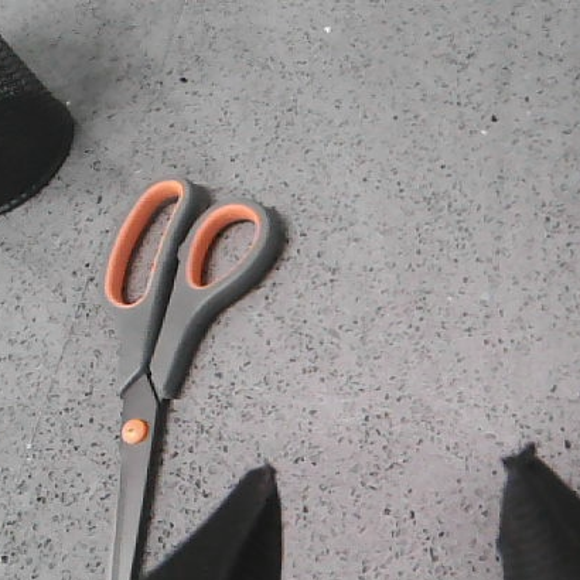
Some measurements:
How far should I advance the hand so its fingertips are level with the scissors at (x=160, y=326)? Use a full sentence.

The fingertips would draw even with the scissors at (x=160, y=326) after a forward move of 7.0 inches.

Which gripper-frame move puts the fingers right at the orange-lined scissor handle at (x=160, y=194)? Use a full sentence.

The gripper-frame move from the fingertips to the orange-lined scissor handle at (x=160, y=194) is 4.2 inches left, 0.6 inches up and 8.9 inches forward.

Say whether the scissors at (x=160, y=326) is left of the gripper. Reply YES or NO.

YES

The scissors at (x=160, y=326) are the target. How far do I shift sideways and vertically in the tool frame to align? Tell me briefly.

You'd move 3.8 inches left and 1.3 inches down.

